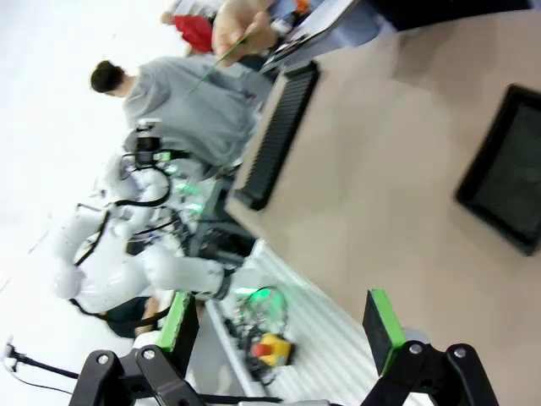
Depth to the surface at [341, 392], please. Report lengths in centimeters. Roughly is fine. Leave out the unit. 59
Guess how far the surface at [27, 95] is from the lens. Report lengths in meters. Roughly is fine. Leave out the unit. 3.38
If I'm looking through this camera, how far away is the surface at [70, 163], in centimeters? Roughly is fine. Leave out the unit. 403
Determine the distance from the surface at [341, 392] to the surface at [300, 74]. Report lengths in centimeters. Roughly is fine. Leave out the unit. 89
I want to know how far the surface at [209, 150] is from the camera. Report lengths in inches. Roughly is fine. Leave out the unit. 63
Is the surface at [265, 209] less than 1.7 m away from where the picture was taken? yes
